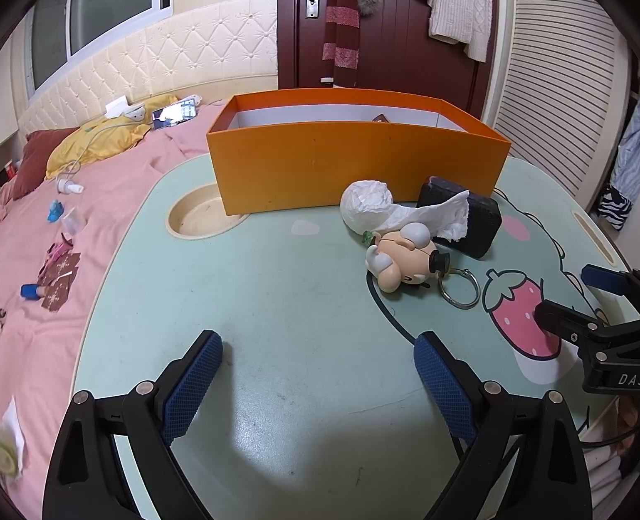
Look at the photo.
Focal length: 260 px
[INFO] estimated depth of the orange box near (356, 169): 16.9 cm
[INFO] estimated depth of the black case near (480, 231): 14.2 cm
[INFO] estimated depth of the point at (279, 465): 7.8 cm
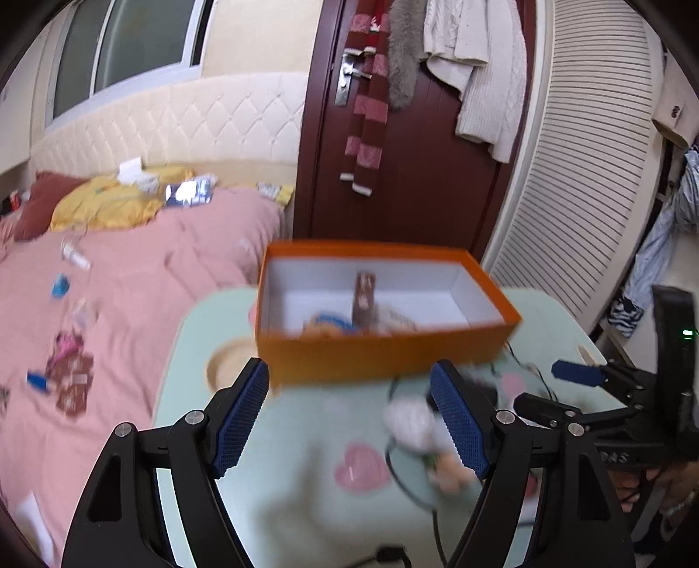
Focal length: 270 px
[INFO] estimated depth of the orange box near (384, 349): 19.9 cm
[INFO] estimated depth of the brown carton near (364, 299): 25.5 cm
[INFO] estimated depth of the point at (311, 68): 63.7 cm
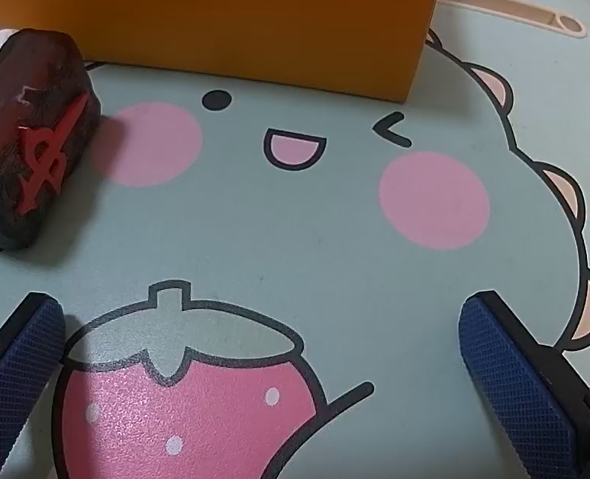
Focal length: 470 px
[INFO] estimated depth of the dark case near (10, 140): 10.0 cm
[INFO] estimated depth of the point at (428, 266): 13.0 cm
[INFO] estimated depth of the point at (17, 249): 12.1 cm
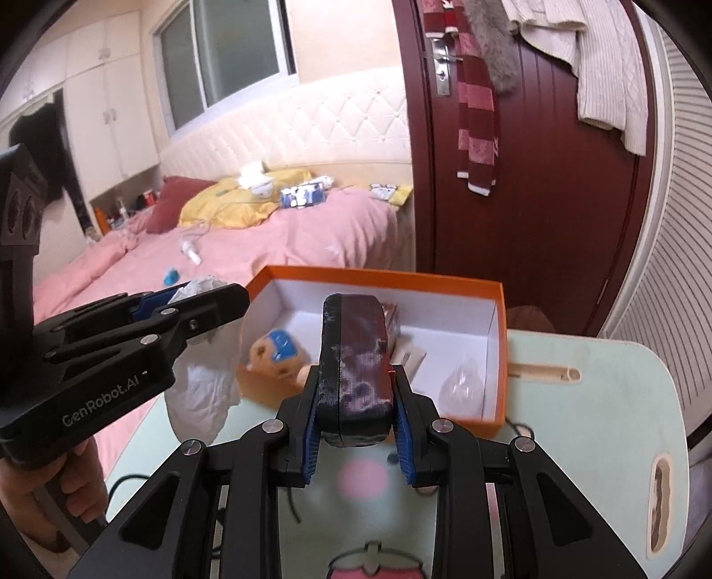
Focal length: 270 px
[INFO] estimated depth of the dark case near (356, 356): 10.0 cm
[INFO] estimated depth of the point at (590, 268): 65.9 cm
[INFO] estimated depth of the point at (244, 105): 92.6 cm
